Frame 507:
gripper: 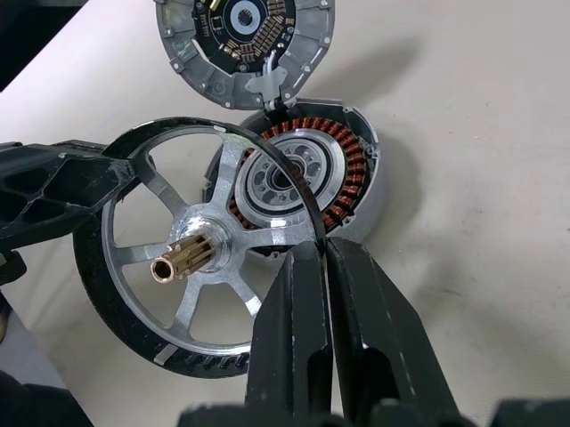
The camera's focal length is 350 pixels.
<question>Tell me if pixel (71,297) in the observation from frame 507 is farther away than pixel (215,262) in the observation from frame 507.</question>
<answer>yes</answer>
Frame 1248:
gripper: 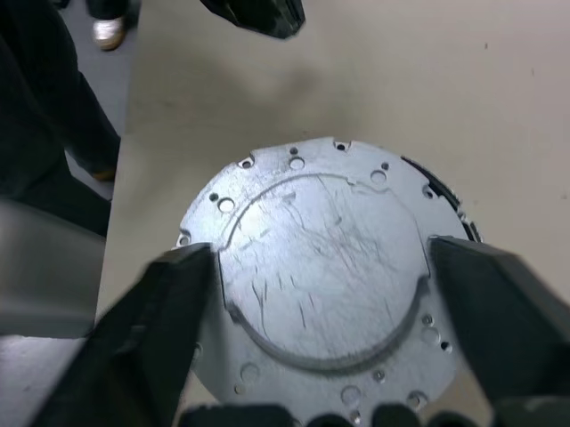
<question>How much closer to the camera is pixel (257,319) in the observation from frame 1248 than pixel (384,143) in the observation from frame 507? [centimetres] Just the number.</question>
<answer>9.0</answer>
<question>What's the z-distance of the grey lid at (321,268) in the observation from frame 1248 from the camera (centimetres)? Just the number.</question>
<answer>9.2</answer>
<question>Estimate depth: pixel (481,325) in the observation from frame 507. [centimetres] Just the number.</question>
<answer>12.5</answer>
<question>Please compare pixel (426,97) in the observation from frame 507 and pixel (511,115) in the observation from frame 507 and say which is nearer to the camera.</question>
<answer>pixel (511,115) in the observation from frame 507</answer>
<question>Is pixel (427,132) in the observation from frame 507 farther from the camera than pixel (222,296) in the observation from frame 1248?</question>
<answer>yes</answer>
